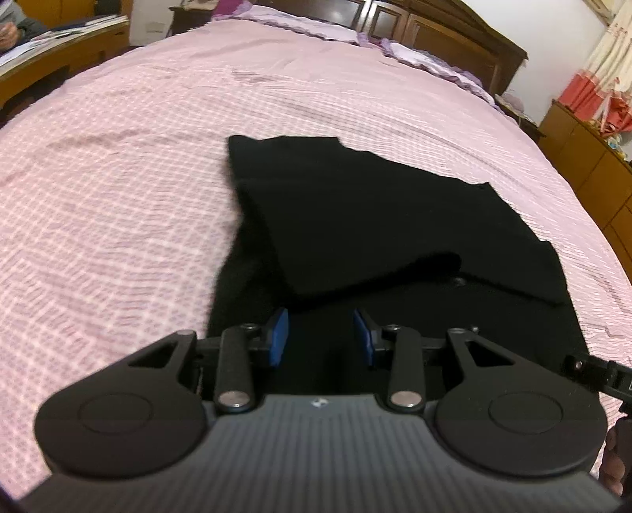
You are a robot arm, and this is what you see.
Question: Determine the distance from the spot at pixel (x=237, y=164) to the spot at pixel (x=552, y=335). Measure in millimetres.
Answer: Approximately 382 mm

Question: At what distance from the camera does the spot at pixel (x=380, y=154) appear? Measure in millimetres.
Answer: Approximately 396 mm

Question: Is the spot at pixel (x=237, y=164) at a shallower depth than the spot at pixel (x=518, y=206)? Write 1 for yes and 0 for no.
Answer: 1

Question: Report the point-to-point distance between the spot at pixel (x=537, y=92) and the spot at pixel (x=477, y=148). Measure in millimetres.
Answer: Approximately 2110 mm

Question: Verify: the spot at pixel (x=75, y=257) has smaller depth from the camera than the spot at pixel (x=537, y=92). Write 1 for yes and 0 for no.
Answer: 1

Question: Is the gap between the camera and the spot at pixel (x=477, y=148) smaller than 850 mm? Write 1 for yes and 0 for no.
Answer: 1

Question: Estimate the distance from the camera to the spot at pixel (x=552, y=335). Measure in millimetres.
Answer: Approximately 240 mm

